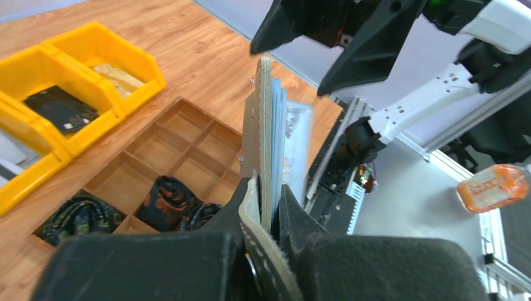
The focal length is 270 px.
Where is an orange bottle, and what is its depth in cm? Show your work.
Position in the image: (496, 187)
Endpoints: (489, 167), (502, 205)
Size in the image = sqrt((502 - 489)**2 + (205 - 167)**2) = 40 px
True size ~ 10.8 cm
Distance from the camera = focal length * true size / size in the image = 270 * 10.8 / 40 = 72.9 cm
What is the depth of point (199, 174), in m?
0.532
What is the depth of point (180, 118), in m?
0.589
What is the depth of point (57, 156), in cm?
41.6
